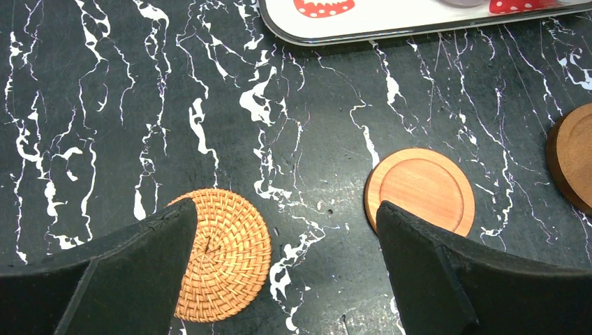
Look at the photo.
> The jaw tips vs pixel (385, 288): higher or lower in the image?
higher
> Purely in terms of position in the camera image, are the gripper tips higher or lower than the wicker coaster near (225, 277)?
higher
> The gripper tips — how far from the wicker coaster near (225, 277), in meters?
0.108 meters
